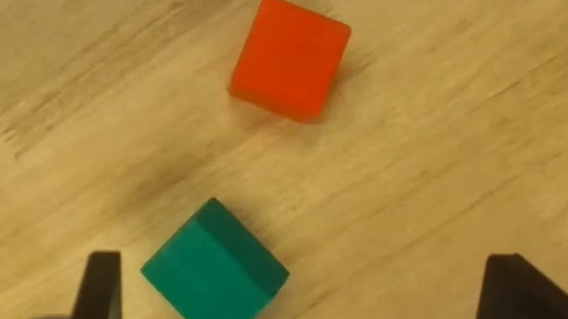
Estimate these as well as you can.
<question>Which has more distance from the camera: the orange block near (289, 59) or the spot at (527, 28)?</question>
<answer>The spot at (527, 28).</answer>
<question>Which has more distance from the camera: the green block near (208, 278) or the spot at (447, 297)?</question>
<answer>The spot at (447, 297).</answer>
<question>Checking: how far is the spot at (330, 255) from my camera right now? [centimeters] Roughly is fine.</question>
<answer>26 cm.</answer>
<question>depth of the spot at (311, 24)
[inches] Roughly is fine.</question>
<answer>9 in.</answer>
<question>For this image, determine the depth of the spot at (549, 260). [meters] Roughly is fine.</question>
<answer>0.27 m.</answer>
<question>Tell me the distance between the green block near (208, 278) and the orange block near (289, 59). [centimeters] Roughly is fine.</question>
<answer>8 cm.</answer>
